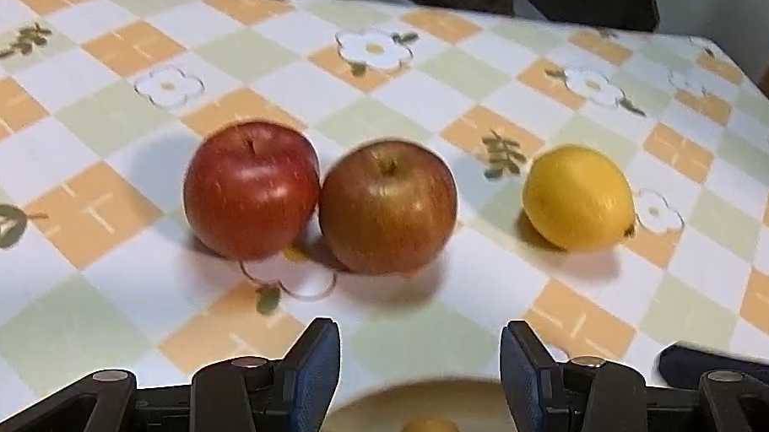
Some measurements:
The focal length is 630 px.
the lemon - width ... 6.1 cm
